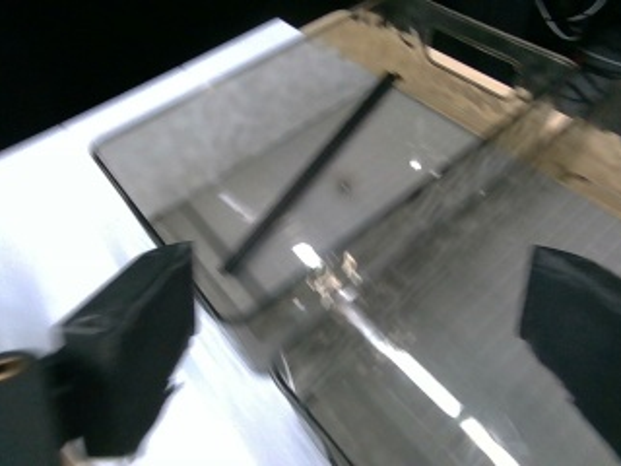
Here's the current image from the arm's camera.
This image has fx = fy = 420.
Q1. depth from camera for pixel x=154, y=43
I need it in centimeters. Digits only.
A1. 108.2

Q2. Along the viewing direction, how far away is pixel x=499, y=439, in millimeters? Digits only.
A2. 205

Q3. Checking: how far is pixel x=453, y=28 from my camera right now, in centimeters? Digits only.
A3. 30.6

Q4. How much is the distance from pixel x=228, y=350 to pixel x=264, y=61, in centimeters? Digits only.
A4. 19.4

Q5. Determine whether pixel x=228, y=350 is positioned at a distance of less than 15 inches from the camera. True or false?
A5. true

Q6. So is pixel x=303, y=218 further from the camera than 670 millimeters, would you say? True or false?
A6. false

